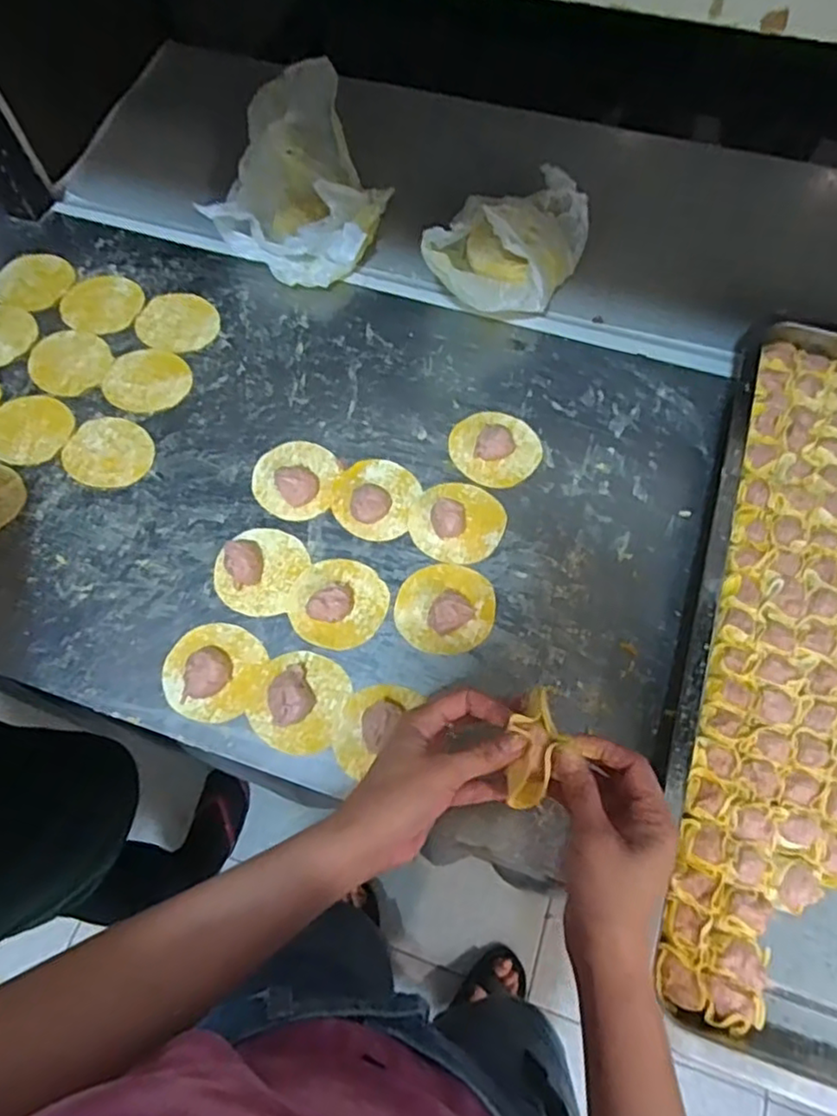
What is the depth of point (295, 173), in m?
0.634
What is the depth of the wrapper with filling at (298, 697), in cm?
51.4
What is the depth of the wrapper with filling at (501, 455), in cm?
60.6
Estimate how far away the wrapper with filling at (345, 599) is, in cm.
54.6
